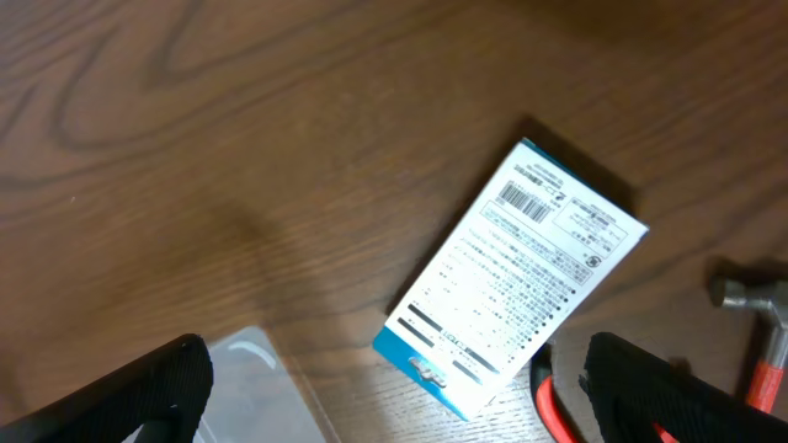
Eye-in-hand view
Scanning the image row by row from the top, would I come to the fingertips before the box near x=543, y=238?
no
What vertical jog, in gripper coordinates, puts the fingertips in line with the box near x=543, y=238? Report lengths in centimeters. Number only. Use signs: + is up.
-2.3
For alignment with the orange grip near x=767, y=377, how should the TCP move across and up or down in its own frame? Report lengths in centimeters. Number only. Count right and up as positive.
19.0, -8.4
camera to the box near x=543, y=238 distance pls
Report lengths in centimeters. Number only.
20.6
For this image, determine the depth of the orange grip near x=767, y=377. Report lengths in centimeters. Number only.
20.0
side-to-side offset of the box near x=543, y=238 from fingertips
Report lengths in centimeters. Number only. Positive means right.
7.8
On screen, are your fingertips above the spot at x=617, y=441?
yes
